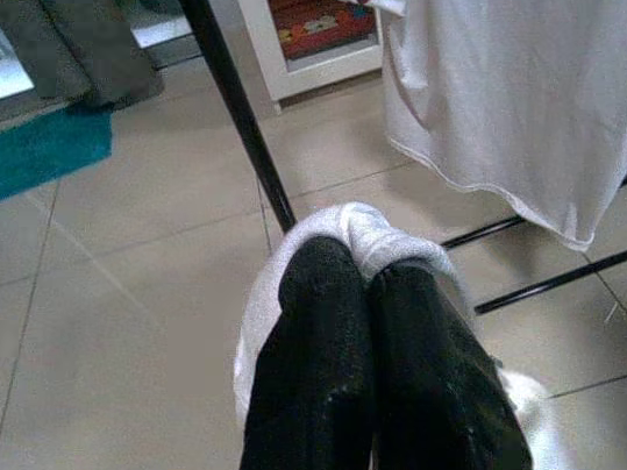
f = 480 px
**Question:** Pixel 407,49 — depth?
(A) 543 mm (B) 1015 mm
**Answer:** A

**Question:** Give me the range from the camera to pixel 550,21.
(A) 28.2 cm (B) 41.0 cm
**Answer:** B

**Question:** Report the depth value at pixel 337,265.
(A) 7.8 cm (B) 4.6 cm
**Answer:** A

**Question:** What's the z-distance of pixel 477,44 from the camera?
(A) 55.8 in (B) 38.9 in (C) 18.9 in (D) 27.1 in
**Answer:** C

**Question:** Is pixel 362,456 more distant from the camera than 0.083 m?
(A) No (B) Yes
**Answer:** A

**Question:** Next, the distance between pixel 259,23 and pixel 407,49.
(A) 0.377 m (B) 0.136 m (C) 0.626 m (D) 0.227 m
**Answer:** C

